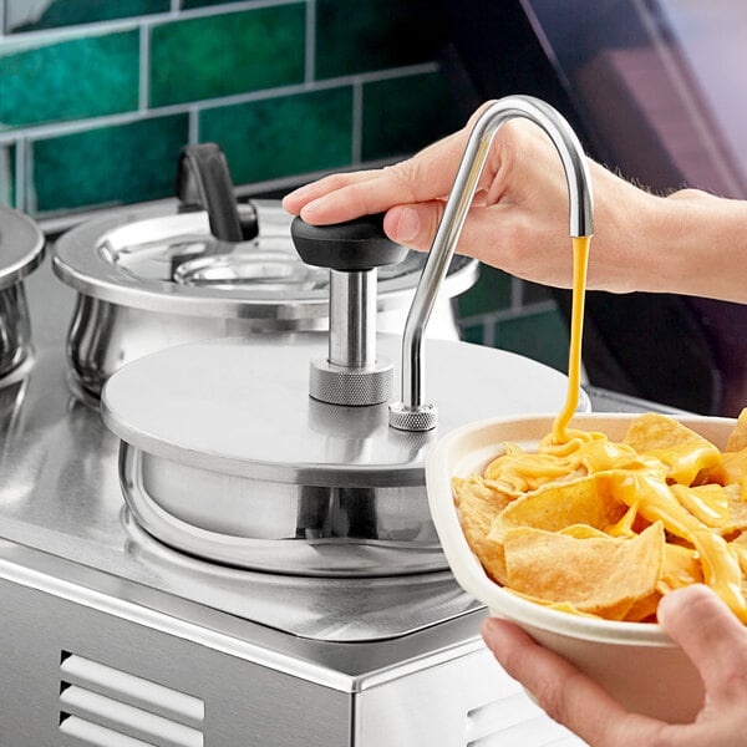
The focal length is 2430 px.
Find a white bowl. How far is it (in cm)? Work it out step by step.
Pixel: (565, 633)
Edges: (458, 428), (675, 720)
Size in pixels = √((675 - 458)² + (720 - 428)²) = 364 px
Physical size ≈ 14.1 cm
Depth = focal length · physical size / size in pixels = 2430 · 14.1 / 364 = 94.1 cm
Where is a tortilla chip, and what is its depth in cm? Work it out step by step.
Pixel: (585, 568)
Edges: (506, 563), (660, 573)
Size in pixels = √((660 - 506)² + (573 - 563)²) = 154 px
Physical size ≈ 6.0 cm
Depth = focal length · physical size / size in pixels = 2430 · 6.0 / 154 = 94.7 cm
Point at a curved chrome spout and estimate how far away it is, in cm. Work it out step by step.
Pixel: (452, 230)
Edges: (390, 422), (549, 106)
Size in pixels = √((549 - 390)² + (422 - 106)²) = 354 px
Physical size ≈ 16.1 cm
Depth = focal length · physical size / size in pixels = 2430 · 16.1 / 354 = 110.5 cm
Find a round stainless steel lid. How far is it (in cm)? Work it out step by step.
Pixel: (304, 430)
Edges: (102, 411), (584, 400)
Size in pixels = √((584 - 102)² + (411 - 400)²) = 482 px
Physical size ≈ 22.9 cm
Depth = focal length · physical size / size in pixels = 2430 · 22.9 / 482 = 115.5 cm
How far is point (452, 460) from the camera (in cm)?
103.2
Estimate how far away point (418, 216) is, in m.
1.16
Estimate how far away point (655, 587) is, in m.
0.93
